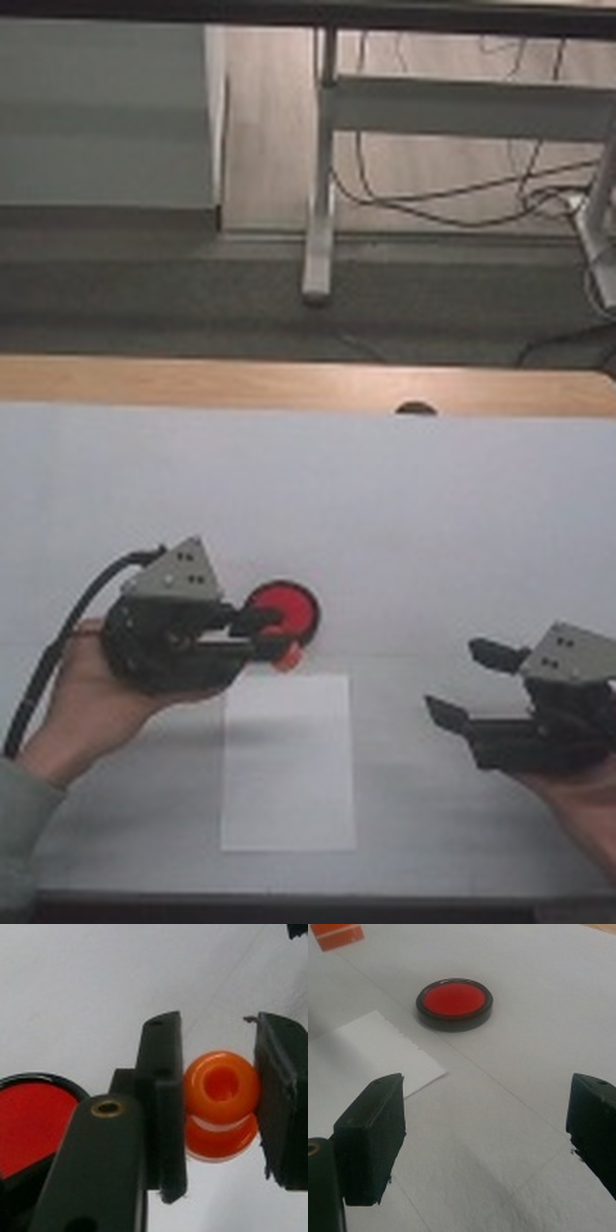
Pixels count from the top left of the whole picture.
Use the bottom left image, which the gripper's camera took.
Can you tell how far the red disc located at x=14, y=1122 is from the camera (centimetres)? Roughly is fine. It's about 20 cm away.
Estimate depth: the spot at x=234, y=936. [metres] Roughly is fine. Roughly 0.33 m.
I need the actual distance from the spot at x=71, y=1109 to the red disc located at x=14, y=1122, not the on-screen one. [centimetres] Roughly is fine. Around 3 cm.
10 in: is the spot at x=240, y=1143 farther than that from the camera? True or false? false
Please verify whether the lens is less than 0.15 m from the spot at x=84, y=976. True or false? false
